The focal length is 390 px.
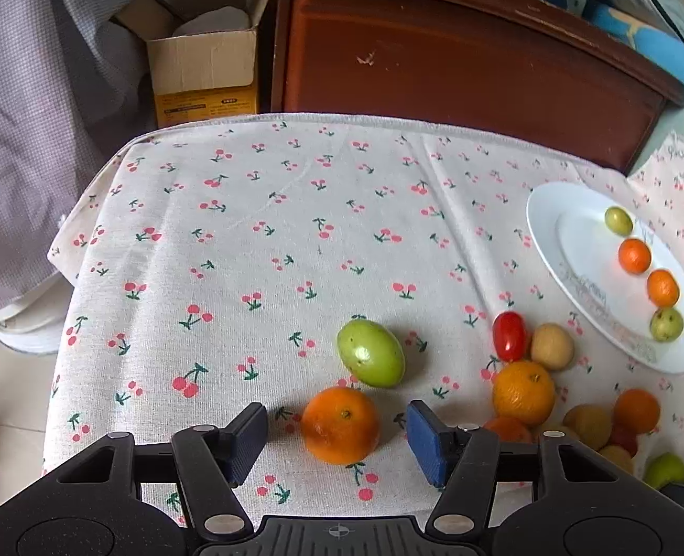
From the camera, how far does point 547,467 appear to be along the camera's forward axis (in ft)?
0.23

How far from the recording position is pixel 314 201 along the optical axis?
0.27 meters

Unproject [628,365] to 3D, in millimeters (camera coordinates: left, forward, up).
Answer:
(-199, 212, -55)

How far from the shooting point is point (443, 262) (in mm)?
246

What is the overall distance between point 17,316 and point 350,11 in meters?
0.56

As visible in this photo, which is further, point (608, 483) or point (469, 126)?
point (469, 126)

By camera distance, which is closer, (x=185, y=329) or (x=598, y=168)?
(x=185, y=329)

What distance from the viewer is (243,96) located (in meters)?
0.43

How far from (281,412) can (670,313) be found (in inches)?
11.04

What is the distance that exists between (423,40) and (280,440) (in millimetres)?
315

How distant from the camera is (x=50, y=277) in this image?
1.303 ft

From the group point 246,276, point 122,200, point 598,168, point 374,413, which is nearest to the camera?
point 374,413

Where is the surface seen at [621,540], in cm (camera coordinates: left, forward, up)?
(-4.9, 4.3, -4.3)

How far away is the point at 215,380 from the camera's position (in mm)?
169

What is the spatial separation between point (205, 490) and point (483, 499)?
55 millimetres

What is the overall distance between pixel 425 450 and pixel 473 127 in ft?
1.12

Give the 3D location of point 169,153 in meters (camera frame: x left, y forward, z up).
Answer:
(0.139, 0.285, 0.103)

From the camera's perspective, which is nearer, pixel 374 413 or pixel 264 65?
pixel 374 413

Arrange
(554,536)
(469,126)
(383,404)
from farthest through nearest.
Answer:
(469,126) > (383,404) > (554,536)

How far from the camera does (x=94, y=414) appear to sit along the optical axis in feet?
0.47

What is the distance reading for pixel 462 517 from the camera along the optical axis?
0.191 ft

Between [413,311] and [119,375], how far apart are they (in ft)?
0.52

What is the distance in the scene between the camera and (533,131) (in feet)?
1.20
